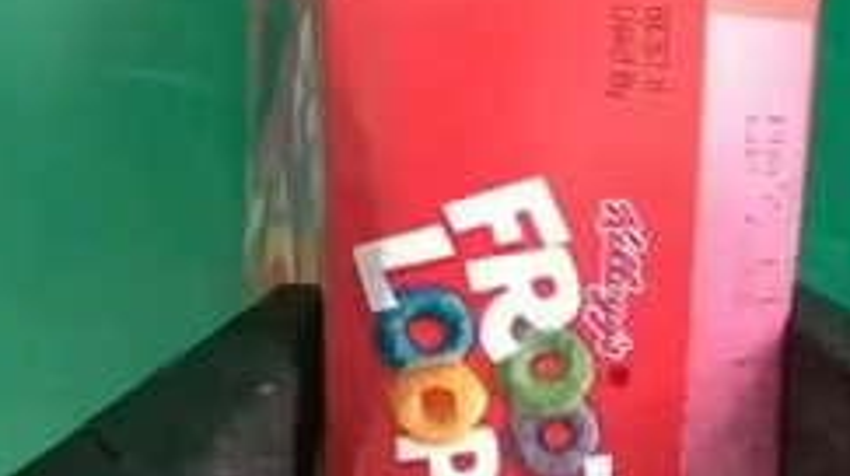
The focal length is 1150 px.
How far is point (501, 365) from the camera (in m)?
0.090
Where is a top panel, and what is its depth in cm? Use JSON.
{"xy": [536, 127], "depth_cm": 8.9}
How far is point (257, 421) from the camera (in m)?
0.079
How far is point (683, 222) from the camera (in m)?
0.091
